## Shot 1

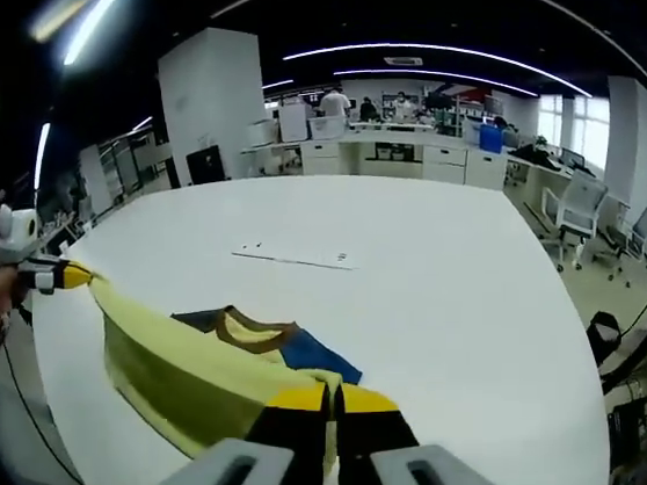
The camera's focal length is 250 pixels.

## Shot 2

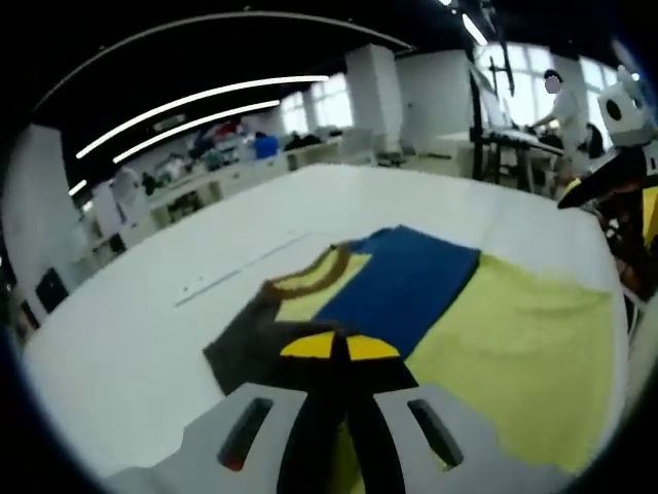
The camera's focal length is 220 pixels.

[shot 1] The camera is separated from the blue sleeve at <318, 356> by 277 millimetres.
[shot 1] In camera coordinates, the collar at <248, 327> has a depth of 329 millimetres.
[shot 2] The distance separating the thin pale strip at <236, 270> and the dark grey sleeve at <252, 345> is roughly 174 millimetres.
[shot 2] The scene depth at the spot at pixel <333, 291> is 255 millimetres.
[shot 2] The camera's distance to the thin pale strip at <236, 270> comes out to 339 millimetres.
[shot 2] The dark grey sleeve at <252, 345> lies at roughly 198 millimetres from the camera.
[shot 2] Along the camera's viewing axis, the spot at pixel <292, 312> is 236 millimetres out.
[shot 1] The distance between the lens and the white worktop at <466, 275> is 385 millimetres.
